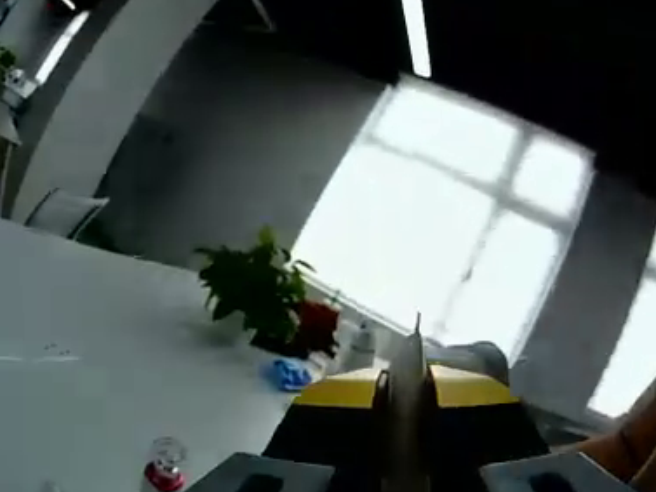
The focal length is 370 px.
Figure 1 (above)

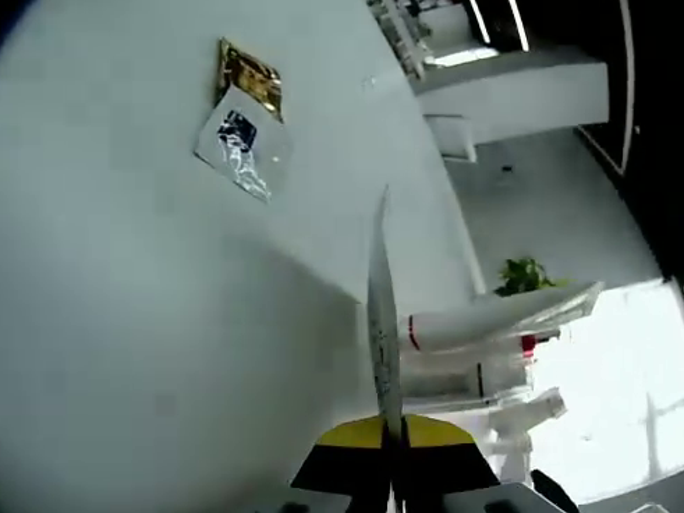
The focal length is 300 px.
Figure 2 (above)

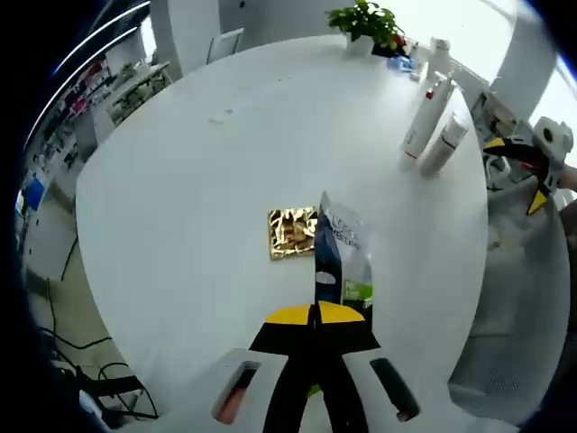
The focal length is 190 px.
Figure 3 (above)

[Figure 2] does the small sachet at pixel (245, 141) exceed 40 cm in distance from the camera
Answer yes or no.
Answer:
no
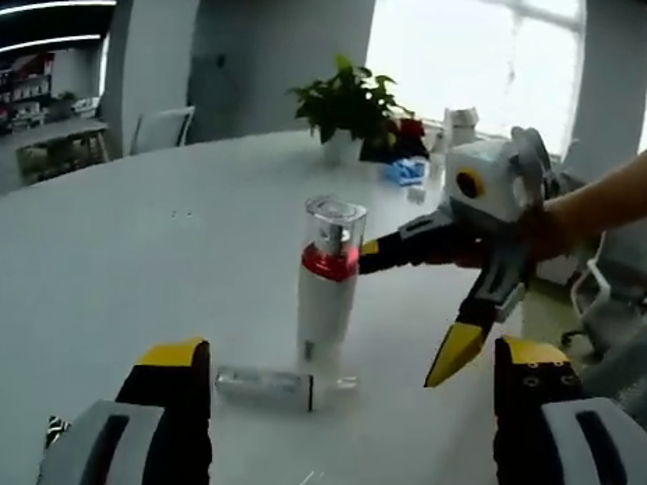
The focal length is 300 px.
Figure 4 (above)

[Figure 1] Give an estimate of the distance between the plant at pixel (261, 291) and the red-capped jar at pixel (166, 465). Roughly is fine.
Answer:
about 80 cm
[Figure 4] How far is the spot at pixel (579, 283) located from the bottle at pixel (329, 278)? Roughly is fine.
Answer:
about 144 cm
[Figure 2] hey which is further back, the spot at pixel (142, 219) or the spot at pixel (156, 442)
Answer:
the spot at pixel (142, 219)
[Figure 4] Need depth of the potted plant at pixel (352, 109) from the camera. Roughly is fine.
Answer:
about 88 cm
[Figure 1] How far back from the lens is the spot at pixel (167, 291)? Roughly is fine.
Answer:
about 126 cm
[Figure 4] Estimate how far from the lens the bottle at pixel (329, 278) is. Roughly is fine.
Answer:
about 21 cm
